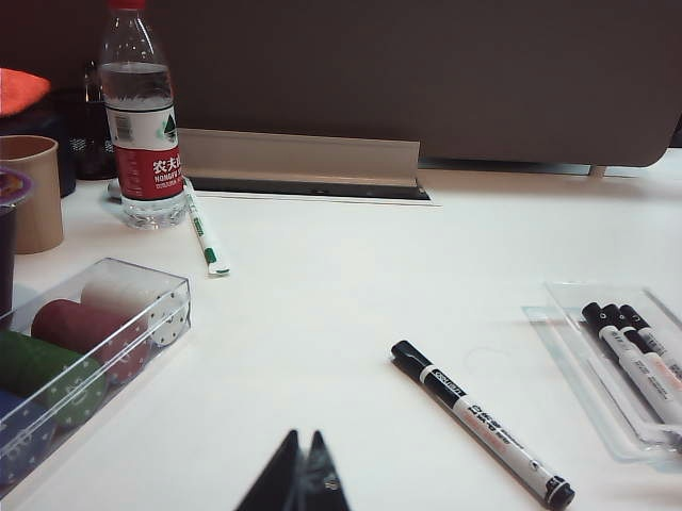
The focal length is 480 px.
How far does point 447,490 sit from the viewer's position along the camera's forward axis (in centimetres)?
26.7

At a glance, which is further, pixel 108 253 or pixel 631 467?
pixel 108 253

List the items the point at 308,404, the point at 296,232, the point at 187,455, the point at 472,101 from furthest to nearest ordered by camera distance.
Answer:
the point at 472,101, the point at 296,232, the point at 308,404, the point at 187,455

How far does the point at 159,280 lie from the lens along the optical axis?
351mm

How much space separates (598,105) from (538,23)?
0.164 meters

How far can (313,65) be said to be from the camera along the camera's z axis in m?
0.668

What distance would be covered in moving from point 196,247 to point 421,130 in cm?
40.2

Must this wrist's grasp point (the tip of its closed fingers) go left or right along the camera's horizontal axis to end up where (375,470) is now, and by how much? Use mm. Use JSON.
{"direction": "right", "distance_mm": 24}

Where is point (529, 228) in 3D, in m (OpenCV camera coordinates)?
(0.220, -0.035, 0.596)

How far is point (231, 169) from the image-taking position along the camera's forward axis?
70.1 centimetres

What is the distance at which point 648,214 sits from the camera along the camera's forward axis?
26.31 inches

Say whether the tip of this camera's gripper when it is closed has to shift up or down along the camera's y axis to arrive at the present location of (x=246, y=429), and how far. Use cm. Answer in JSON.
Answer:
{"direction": "down", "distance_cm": 6.7}

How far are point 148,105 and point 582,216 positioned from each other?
1.771 ft

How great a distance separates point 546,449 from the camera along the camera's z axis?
0.297m

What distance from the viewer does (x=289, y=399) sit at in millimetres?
317

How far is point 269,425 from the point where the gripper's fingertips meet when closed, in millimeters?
216

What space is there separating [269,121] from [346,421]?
0.514 m

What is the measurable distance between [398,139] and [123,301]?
507 mm

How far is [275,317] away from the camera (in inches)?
15.51

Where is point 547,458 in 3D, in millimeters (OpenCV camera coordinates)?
(118, 121, 291)

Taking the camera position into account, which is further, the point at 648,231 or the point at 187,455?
the point at 648,231

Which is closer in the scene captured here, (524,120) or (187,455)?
(187,455)

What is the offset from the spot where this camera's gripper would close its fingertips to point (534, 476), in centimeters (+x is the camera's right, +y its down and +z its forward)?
(11.0, 8.2, 17.1)

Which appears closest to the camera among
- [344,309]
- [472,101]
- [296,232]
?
[344,309]

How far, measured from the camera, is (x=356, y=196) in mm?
648

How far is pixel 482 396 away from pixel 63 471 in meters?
0.255

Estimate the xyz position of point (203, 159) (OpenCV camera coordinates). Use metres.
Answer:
(-0.210, -0.140, 0.691)
